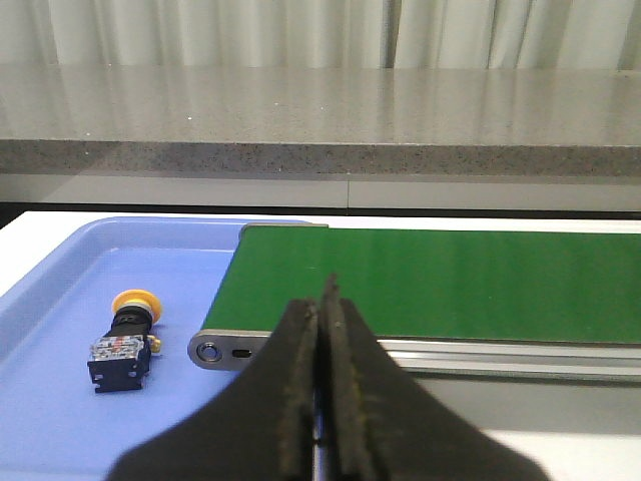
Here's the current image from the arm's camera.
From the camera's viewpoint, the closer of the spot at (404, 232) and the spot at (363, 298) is the spot at (363, 298).
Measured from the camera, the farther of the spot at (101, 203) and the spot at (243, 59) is the spot at (243, 59).
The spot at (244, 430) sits 6.5 centimeters from the camera.
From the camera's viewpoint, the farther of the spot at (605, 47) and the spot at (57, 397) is the spot at (605, 47).
